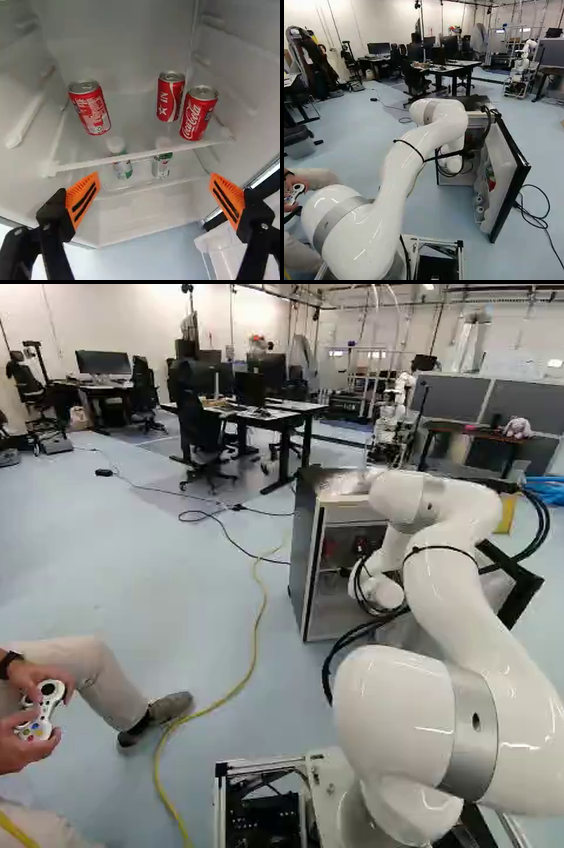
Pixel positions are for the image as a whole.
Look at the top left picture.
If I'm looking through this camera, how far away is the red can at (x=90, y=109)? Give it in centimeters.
I'd say 25.9 centimeters.
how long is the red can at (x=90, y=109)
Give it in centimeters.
Around 11.0 centimeters long.
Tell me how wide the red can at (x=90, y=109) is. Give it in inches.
I'd say 2.1 inches.
